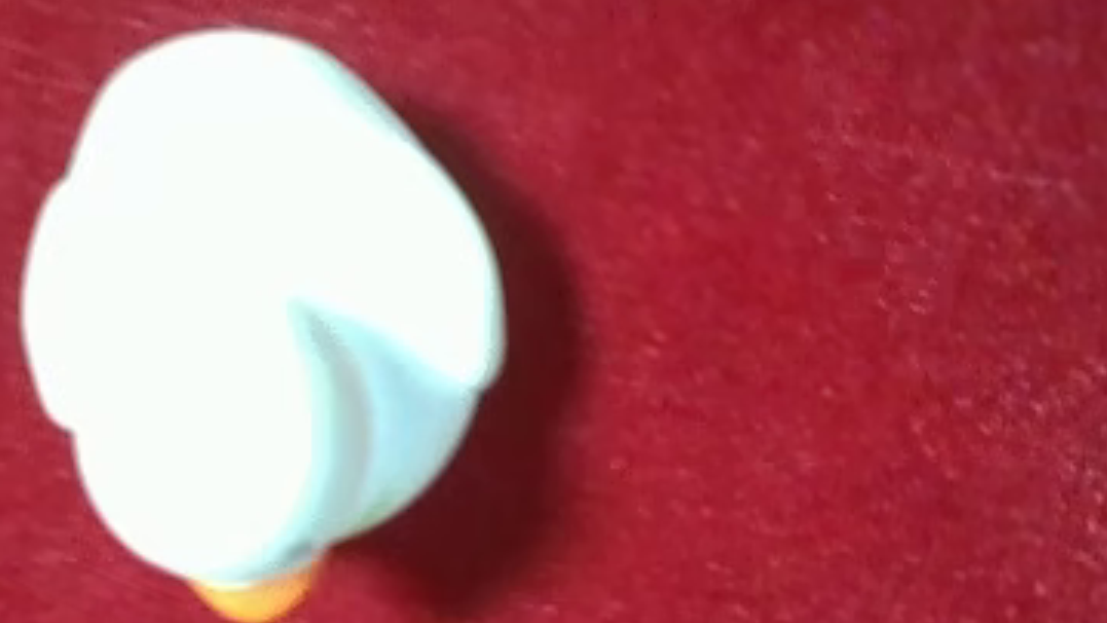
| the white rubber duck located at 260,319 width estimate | 47 millimetres |
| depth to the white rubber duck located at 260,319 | 164 millimetres |
